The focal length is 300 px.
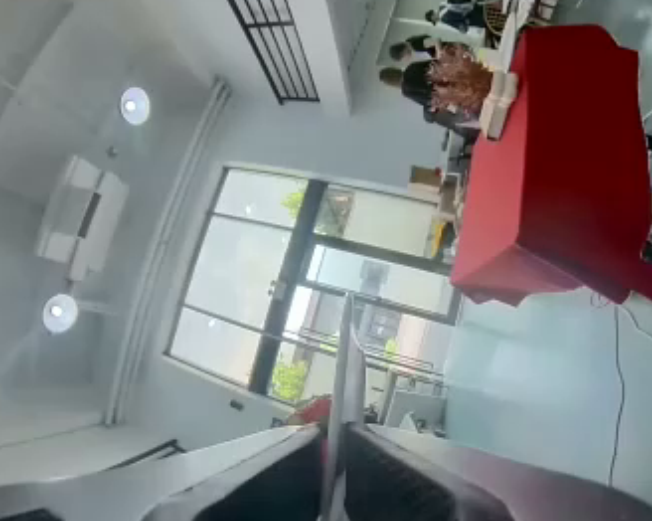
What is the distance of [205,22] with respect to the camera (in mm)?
3666

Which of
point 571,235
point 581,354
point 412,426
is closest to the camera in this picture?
point 571,235

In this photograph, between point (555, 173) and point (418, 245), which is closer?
point (555, 173)

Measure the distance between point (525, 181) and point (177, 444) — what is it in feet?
19.03

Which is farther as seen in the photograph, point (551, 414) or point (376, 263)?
point (376, 263)

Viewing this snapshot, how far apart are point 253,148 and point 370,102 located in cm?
218.3

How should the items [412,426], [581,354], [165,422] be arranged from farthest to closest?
[165,422], [412,426], [581,354]

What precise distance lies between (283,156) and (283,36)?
1873 mm

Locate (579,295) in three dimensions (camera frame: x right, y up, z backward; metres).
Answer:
(1.393, -0.169, -1.336)

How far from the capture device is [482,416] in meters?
2.18

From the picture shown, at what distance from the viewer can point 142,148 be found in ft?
15.25

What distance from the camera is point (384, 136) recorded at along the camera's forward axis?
15.297ft

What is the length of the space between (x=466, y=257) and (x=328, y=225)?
3907mm

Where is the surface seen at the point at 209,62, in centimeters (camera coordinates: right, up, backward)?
(-200.5, 342.6, -455.9)

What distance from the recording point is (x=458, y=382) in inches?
125.20

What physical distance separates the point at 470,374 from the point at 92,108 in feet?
20.55

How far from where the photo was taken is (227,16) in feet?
11.52

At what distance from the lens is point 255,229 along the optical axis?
511.9 cm

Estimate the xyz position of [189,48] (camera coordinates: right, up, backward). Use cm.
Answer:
(-226.8, 354.8, -426.4)

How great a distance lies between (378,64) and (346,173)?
2332 mm

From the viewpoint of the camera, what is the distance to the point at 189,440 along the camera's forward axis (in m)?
4.31

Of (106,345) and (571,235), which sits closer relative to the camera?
(571,235)

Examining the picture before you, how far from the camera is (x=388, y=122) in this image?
469.6 centimetres
